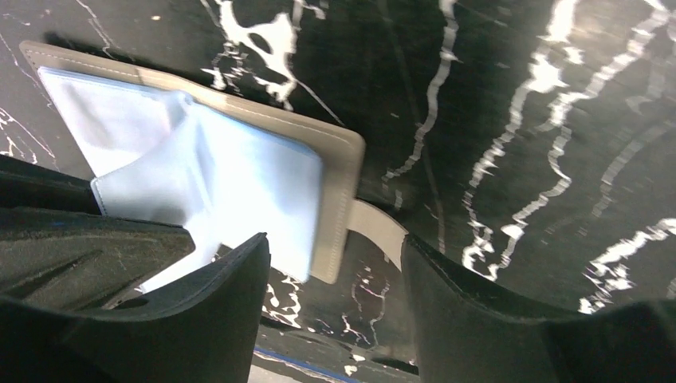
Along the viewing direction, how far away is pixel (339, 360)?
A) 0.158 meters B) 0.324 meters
B
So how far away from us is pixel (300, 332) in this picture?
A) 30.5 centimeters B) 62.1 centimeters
A
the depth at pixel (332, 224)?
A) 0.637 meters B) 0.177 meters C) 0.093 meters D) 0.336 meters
B
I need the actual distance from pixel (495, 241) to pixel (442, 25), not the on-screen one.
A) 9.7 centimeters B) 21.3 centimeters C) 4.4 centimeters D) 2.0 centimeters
A
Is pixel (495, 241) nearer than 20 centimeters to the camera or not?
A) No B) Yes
B
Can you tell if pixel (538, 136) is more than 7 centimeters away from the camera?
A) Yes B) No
A
